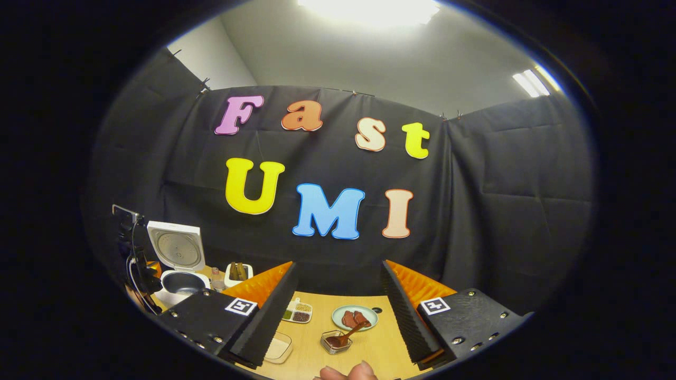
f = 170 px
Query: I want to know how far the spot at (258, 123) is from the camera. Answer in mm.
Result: About 804 mm.
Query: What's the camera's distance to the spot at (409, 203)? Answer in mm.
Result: About 899 mm.
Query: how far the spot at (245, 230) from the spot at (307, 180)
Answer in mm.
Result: About 445 mm.
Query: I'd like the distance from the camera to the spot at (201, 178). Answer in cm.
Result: About 71.3 cm.
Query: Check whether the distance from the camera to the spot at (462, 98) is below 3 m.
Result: Yes.
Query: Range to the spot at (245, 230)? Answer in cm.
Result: About 76.3 cm.
